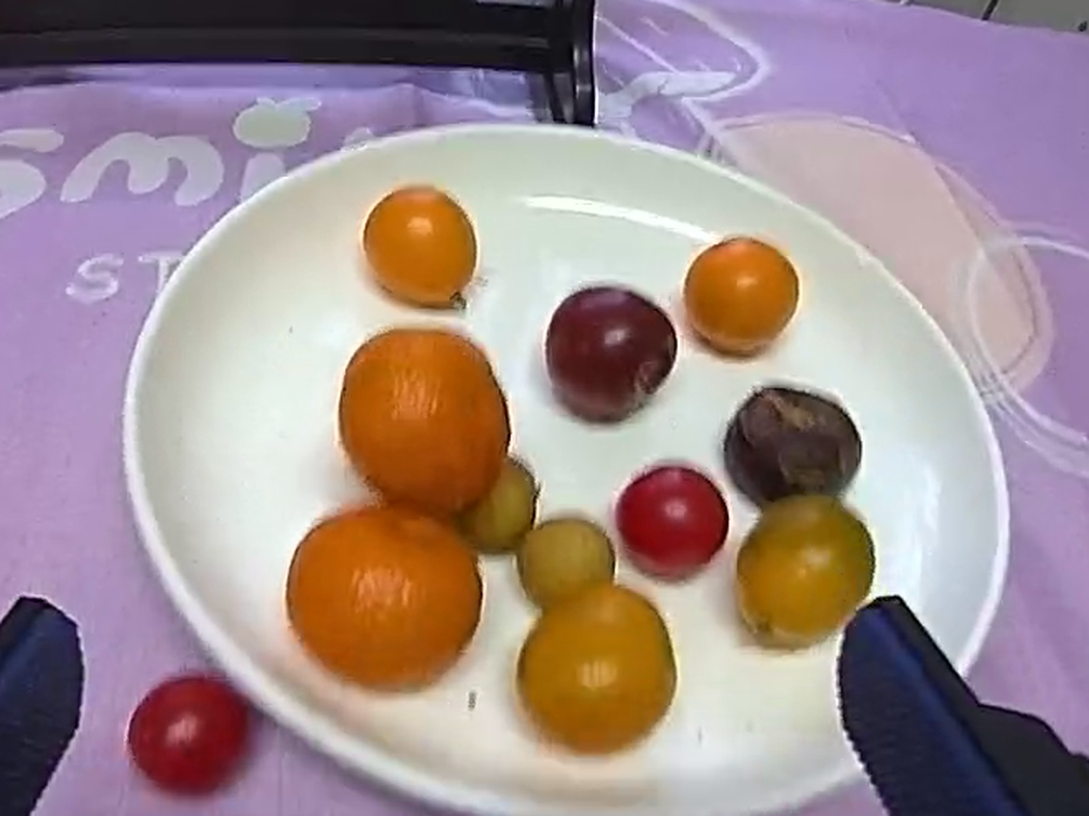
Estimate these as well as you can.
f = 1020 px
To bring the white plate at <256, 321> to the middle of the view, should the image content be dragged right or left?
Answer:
right
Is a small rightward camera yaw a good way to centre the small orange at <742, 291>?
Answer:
yes
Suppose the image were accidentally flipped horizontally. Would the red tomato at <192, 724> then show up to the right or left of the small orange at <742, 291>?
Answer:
right
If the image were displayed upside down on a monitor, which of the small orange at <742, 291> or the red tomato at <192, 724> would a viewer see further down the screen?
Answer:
the small orange
